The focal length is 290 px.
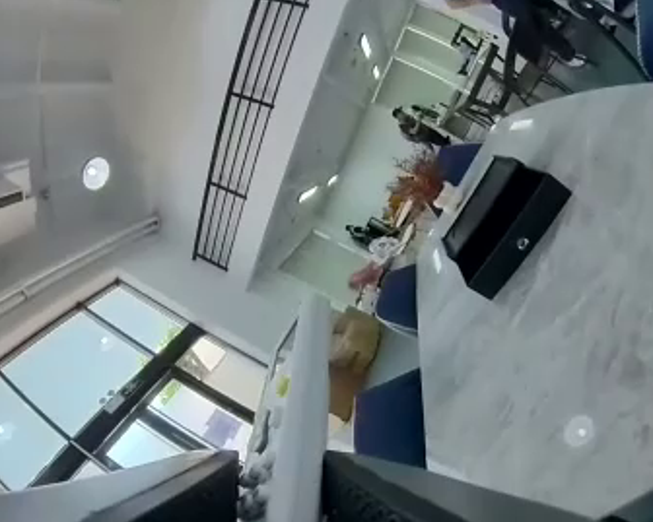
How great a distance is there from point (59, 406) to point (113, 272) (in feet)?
8.112

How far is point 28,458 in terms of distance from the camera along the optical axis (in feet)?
5.718

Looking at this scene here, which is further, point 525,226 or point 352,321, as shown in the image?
point 352,321

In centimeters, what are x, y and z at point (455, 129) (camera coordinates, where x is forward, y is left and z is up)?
(504.3, -230.3, 236.1)

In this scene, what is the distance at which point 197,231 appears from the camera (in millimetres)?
5145

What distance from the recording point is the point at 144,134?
4.428 metres

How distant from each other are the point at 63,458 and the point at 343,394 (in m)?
3.426

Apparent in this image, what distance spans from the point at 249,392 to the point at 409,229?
301.6cm

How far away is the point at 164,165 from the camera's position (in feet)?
15.339

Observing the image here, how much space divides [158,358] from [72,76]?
14.915 feet

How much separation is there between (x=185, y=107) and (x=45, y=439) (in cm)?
503.0

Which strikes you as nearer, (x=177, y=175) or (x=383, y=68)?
(x=177, y=175)

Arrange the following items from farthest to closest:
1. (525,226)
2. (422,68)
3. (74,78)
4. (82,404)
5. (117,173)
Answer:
(422,68) > (117,173) > (74,78) > (82,404) > (525,226)

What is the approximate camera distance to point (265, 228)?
4.874 metres

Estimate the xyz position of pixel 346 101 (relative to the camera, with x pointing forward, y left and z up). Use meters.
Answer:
(5.157, -0.417, 2.868)

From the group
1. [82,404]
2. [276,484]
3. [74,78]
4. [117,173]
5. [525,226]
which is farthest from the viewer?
[117,173]

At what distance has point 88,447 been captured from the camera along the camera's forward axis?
2.215 m

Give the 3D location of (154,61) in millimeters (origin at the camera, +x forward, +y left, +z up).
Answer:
(3826, 2546, 3293)

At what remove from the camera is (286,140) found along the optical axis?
4.200 m

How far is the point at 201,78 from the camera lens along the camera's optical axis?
3.920 m

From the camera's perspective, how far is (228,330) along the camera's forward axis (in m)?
4.258

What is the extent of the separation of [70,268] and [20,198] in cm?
149.8

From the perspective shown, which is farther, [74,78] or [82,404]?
[74,78]
